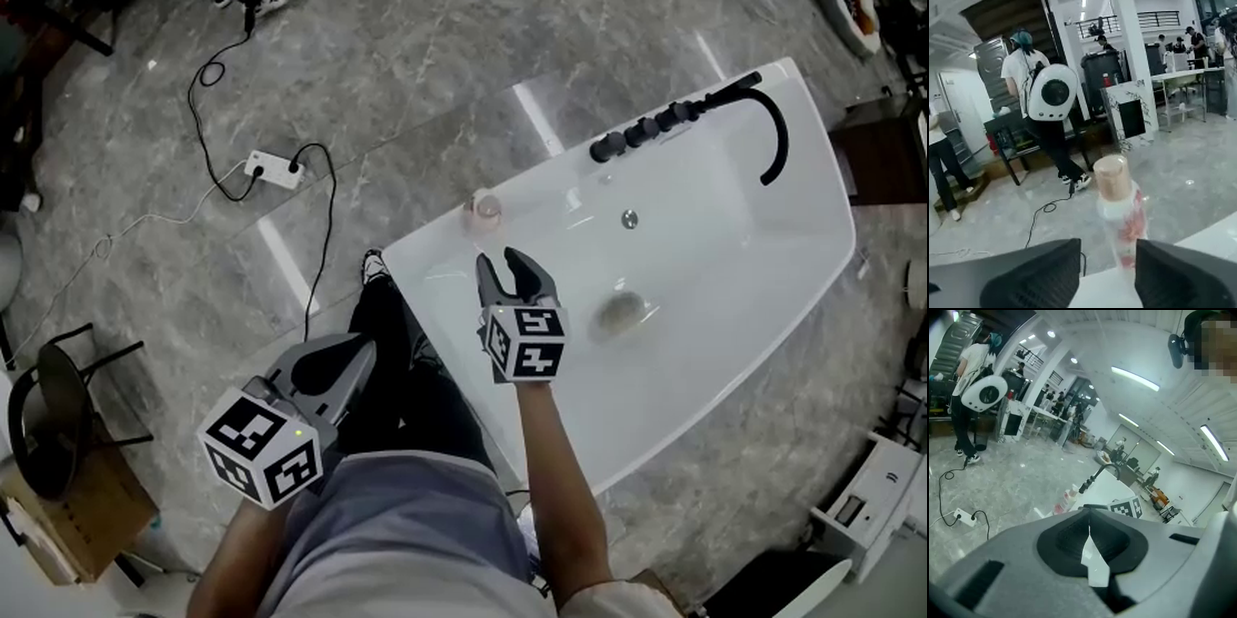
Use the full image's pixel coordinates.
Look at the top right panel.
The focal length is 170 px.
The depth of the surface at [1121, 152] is 2083 mm.
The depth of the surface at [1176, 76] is 1927 mm.
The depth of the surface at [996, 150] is 2843 mm.
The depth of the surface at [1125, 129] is 1980 mm.
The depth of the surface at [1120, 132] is 1990 mm.
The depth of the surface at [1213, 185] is 1030 mm.
